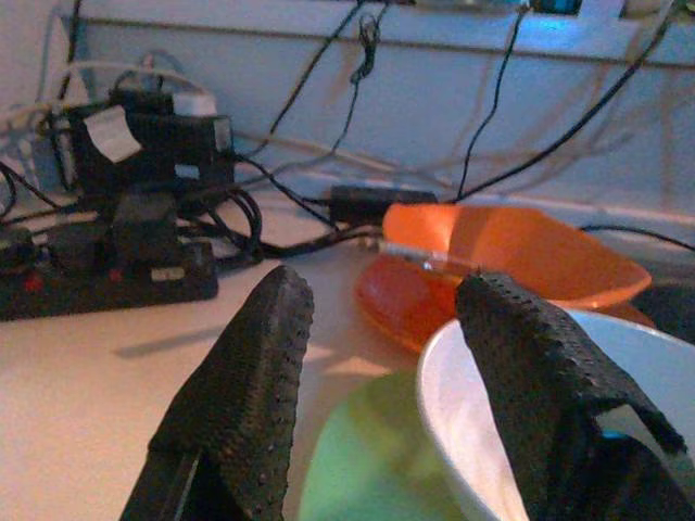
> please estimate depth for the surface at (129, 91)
The distance from the camera to the surface at (129, 91) is 18.5 in.
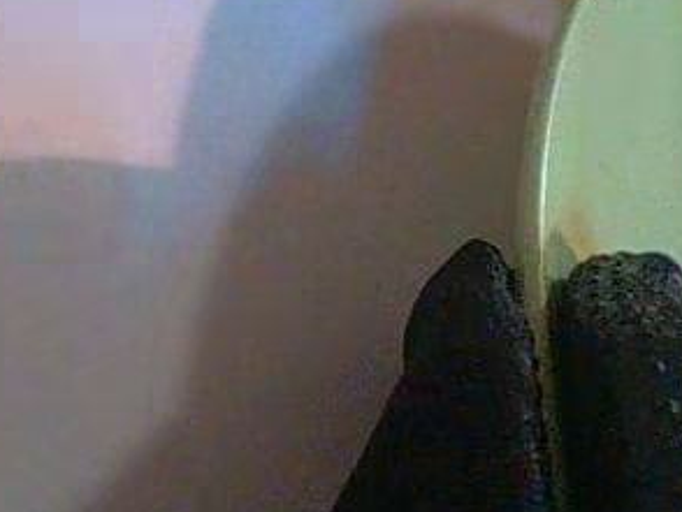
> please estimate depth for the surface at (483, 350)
The distance from the camera to the surface at (483, 350) is 2.8 in.
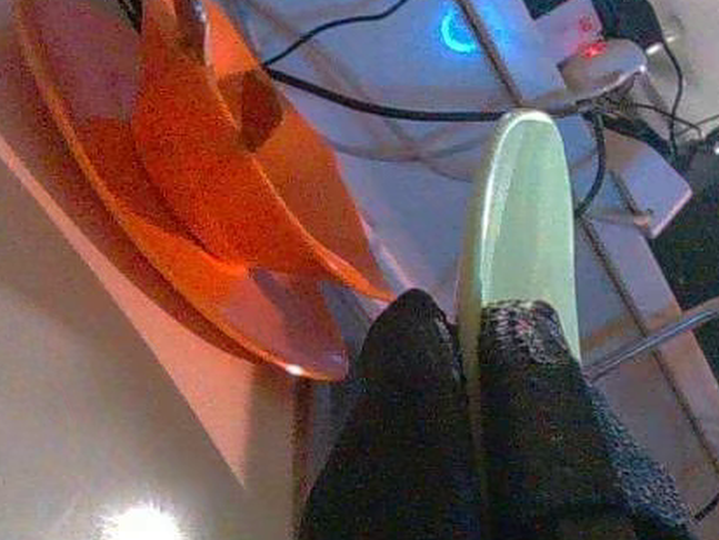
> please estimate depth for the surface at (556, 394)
The distance from the camera to the surface at (556, 394) is 2.8 in.
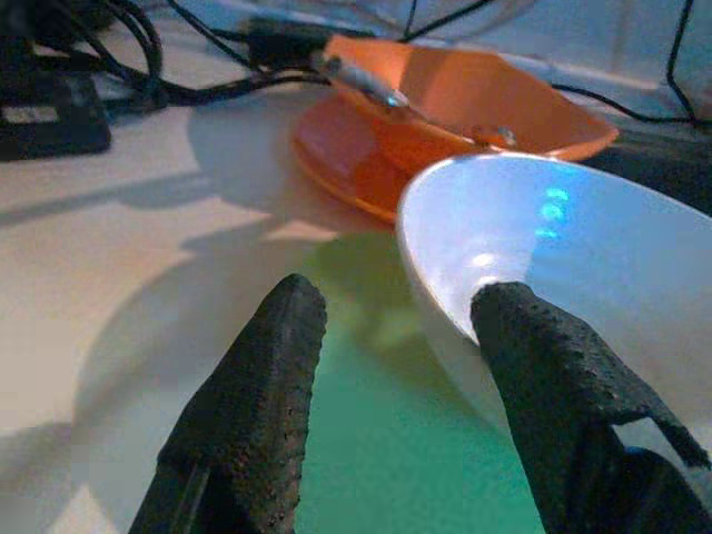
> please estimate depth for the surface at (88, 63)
The distance from the camera to the surface at (88, 63) is 12.2 in.
